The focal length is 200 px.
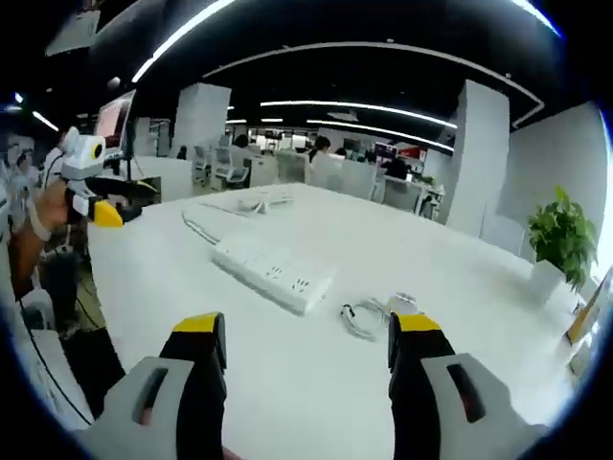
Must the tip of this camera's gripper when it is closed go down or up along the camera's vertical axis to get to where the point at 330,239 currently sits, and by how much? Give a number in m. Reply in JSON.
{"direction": "up", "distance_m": 0.031}

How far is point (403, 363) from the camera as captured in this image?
66 millimetres

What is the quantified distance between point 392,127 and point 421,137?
0.840 m

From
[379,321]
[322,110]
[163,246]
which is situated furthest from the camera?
[322,110]

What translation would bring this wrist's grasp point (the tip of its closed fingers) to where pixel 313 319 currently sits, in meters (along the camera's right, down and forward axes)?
(-0.001, 0.065, 0.124)

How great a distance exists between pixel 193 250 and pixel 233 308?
7.01 inches

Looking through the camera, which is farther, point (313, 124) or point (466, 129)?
point (313, 124)

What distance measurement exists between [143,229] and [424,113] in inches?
199.98

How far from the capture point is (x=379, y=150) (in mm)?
4735

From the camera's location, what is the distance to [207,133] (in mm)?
3997

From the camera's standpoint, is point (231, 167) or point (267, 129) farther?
point (267, 129)

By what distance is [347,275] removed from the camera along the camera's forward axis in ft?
1.198

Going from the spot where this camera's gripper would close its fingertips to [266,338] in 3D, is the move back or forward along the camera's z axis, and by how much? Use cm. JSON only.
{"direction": "forward", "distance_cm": 8.2}

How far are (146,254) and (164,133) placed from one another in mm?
5711

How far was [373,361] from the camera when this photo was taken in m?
0.193

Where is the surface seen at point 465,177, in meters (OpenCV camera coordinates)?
(2.011, -0.649, 1.899)

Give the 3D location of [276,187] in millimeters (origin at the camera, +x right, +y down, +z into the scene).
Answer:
(-154, -219, 1035)

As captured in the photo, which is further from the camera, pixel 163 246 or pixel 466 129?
pixel 466 129

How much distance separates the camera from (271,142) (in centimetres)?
504.8

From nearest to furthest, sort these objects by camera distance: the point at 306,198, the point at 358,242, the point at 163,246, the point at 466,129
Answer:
the point at 163,246, the point at 358,242, the point at 306,198, the point at 466,129

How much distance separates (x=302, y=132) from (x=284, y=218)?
521.7cm

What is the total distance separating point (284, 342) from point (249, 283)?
0.405ft

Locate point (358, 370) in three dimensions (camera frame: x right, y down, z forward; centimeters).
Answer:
(5.9, 15.8, 18.1)

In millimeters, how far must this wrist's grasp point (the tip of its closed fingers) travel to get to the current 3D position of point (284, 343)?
117

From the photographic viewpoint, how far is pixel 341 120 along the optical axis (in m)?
4.849

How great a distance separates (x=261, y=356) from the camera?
18.5 cm

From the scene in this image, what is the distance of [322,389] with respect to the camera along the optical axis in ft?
0.511
